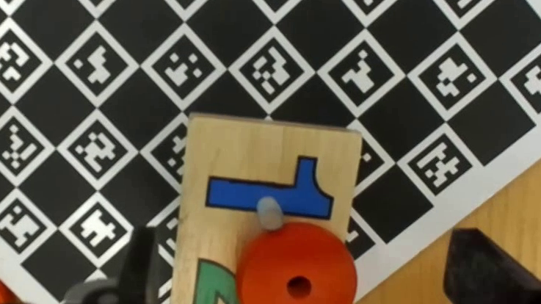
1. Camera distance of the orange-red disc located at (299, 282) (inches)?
About 6.6 inches
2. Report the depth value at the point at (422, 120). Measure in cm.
About 18.0 centimeters
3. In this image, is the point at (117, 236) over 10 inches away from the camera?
No
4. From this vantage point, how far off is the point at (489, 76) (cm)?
About 17.9 centimeters
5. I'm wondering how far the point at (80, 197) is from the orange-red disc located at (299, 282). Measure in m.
About 0.078 meters
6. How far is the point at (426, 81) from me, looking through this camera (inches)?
About 7.0 inches
